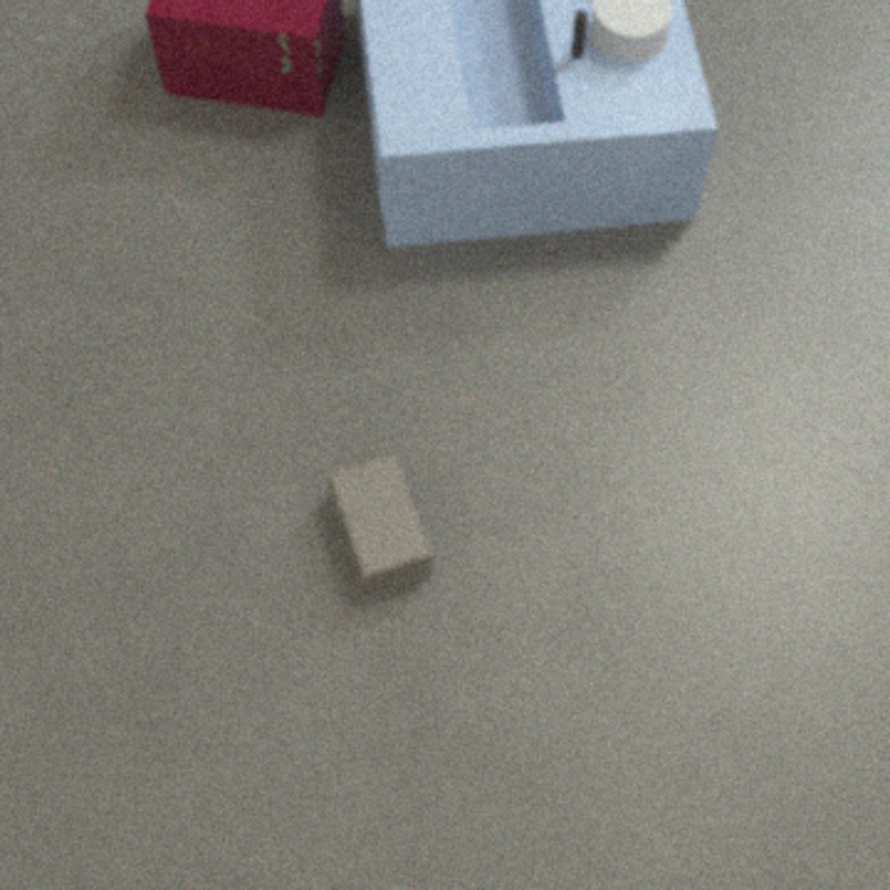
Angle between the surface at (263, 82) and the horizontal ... 90 degrees
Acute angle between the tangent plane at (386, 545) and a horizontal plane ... 0 degrees
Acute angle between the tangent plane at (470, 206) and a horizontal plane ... 90 degrees
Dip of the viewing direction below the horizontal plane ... 61 degrees
